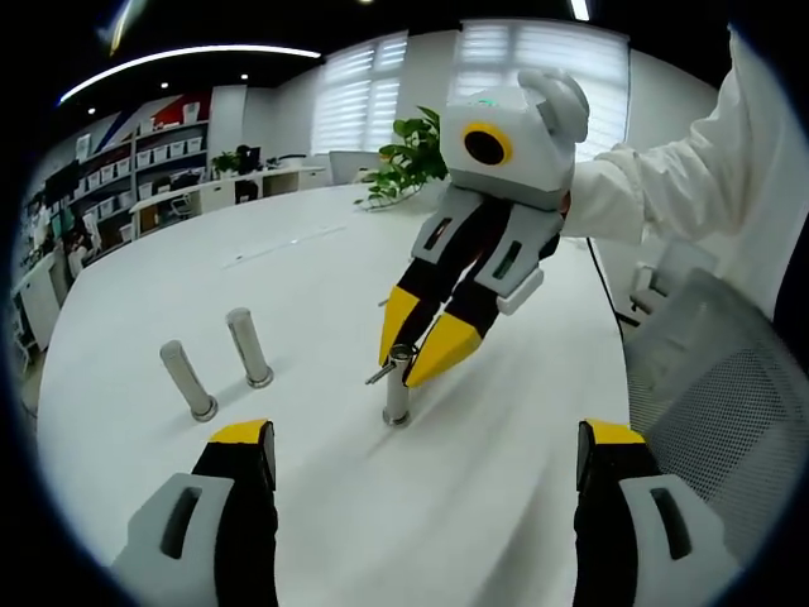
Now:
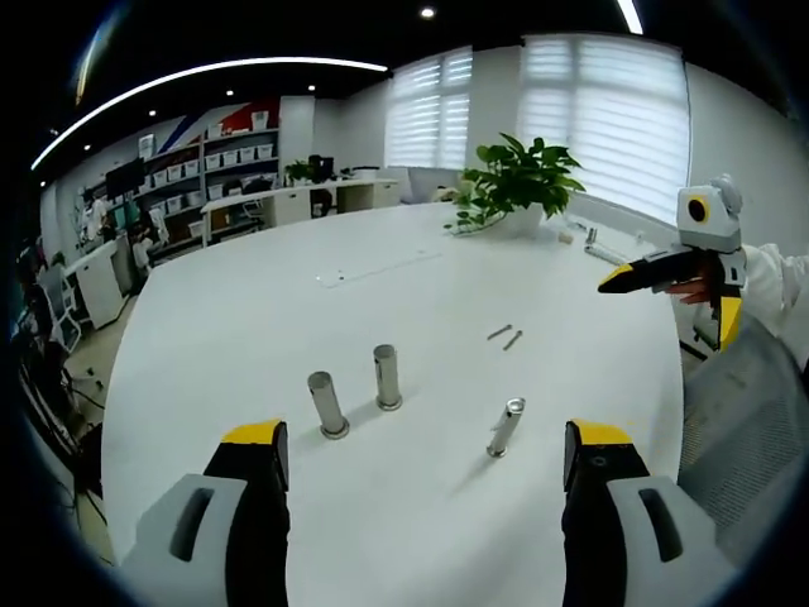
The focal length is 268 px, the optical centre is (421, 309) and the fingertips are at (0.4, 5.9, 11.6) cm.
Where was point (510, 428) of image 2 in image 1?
[399, 382]
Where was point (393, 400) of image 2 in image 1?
[261, 375]
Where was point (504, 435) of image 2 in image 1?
[399, 396]
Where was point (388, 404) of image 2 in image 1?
[257, 380]
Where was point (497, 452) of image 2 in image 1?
[396, 419]
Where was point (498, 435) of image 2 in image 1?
[391, 397]
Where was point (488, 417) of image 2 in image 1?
[365, 373]
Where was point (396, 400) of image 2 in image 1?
[264, 375]
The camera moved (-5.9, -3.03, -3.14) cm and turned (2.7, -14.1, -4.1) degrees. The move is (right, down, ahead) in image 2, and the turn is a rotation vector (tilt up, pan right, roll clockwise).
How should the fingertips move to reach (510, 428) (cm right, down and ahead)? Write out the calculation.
Same point in image 1: (399, 382)
Lens distortion: too large to triangulate
Depth by eye ≈ 17.8 cm
Right of the camera ≈ 6.6 cm
Down from the camera ≈ 8.8 cm
From the fingertips = (right, down, depth) − fingertips = (6.6, 8.8, 17.8) − (0.4, 5.9, 11.6) = (6.2, 2.9, 6.2) cm
Between the fingers? no
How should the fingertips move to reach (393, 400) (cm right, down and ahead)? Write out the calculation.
Same point in image 1: (261, 375)
Lens distortion: too large to triangulate
Depth by eye ≈ 23.9 cm
Right of the camera ≈ -2.6 cm
Down from the camera ≈ 8.5 cm
From the fingertips = (right, down, depth) − fingertips = (-2.6, 8.5, 23.9) − (0.4, 5.9, 11.6) = (-3.0, 2.6, 12.3) cm
Between the fingers? no
